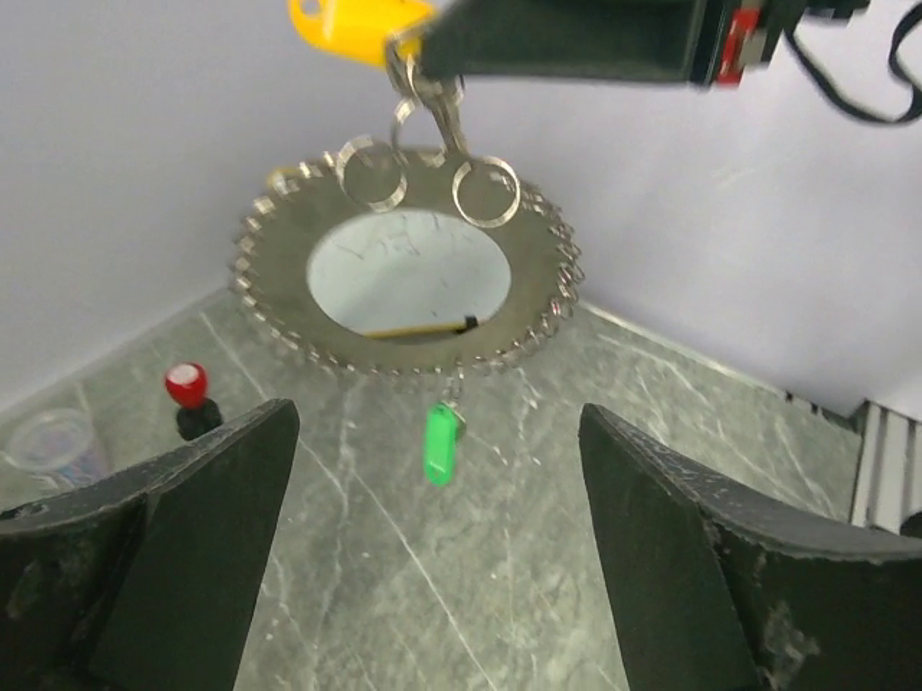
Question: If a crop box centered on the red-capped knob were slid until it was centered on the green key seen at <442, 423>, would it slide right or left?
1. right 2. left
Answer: 1

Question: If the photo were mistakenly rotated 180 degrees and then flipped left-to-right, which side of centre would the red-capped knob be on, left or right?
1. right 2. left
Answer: 2

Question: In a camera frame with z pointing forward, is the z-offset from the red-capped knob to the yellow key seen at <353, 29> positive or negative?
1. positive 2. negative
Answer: 2

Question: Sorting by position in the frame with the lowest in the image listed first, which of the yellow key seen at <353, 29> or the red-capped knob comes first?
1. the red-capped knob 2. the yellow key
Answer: 1

